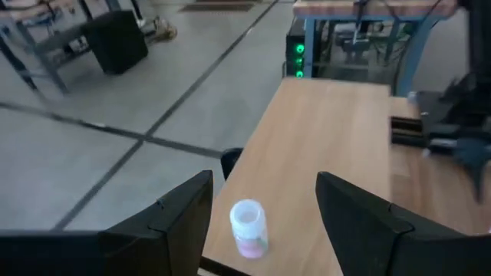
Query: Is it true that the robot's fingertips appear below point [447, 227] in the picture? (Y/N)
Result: N
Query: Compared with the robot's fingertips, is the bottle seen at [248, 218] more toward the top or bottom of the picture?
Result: bottom
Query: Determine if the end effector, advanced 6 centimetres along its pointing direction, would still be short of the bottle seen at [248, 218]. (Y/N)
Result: Y
